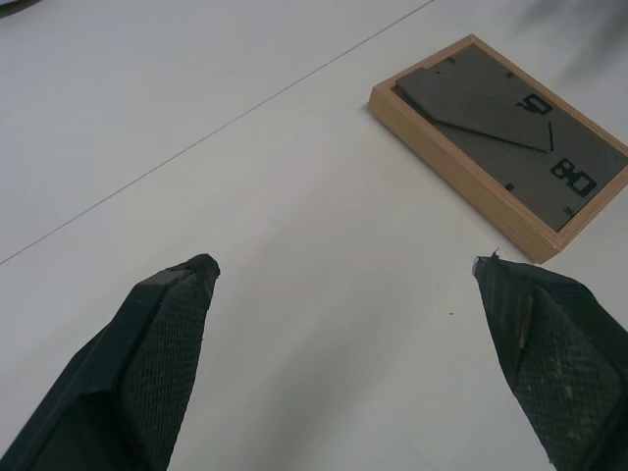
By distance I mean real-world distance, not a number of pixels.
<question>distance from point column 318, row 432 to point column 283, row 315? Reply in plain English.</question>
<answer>Roughly 6.3 centimeters in a straight line.</answer>
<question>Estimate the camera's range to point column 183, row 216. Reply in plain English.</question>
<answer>That's 23.9 centimeters.</answer>
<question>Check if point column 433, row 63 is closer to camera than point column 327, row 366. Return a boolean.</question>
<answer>false</answer>
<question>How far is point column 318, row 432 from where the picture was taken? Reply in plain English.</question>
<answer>That's 18.9 centimeters.</answer>
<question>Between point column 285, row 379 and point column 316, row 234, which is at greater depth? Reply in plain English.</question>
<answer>It's point column 316, row 234.</answer>
